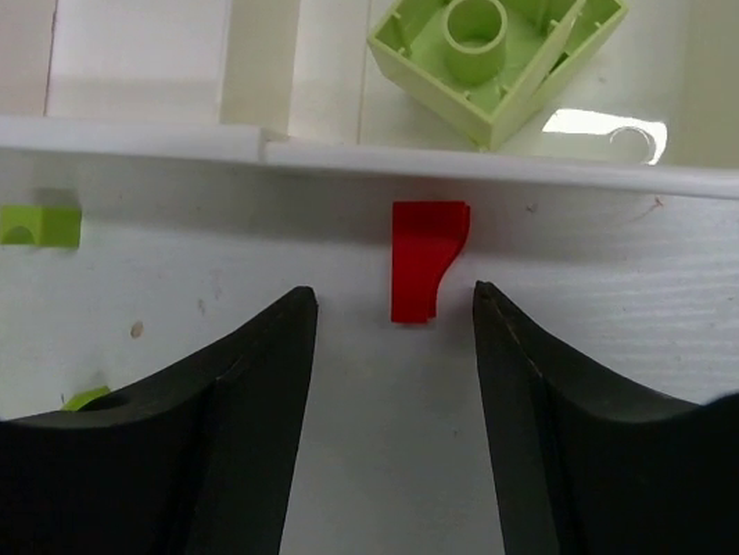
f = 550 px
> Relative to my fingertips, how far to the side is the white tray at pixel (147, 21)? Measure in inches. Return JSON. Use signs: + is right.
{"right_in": -3.1}
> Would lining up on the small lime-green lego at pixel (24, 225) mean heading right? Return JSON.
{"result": false}
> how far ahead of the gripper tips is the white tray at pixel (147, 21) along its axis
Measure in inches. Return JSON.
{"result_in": 3.2}
